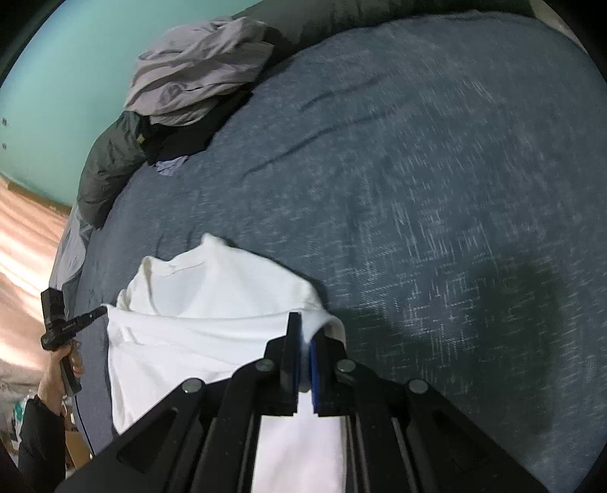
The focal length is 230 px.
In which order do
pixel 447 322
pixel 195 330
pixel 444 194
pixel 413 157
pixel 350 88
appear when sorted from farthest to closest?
pixel 350 88
pixel 195 330
pixel 413 157
pixel 444 194
pixel 447 322

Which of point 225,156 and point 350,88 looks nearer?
point 350,88

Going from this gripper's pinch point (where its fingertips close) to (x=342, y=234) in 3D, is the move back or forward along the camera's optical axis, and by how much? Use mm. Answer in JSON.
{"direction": "forward", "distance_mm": 46}

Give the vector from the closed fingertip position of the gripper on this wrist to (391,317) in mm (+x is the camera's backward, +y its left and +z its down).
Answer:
(-8, -54, 0)

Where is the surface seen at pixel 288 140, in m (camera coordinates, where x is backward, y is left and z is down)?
(-0.256, 0.019, -0.144)

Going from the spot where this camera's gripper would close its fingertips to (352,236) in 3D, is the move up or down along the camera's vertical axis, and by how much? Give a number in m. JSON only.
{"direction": "up", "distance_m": 0.054}

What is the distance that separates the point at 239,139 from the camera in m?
0.323

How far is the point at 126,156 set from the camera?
1.838 ft

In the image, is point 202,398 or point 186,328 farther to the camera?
point 186,328

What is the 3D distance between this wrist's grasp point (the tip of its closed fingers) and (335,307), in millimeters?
36

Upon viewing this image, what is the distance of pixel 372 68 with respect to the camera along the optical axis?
0.235m

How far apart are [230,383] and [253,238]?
0.172 meters

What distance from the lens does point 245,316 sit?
189mm

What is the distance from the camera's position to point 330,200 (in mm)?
192

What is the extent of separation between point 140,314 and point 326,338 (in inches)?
12.41

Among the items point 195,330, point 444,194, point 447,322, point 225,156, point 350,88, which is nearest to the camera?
point 447,322

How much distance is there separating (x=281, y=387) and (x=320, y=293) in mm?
102

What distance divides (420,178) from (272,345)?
15.7cm

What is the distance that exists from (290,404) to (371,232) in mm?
131

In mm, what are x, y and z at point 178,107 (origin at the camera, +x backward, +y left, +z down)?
(-372, 274, -331)

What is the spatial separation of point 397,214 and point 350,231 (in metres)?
0.038

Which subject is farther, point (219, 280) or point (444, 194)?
point (219, 280)

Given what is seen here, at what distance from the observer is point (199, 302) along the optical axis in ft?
0.739

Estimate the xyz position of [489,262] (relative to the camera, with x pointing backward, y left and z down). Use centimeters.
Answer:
(-11.3, -11.7, 0.2)

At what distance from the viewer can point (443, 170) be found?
0.486 feet

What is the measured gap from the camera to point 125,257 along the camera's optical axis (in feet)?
1.368

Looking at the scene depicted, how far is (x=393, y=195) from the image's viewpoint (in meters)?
0.164
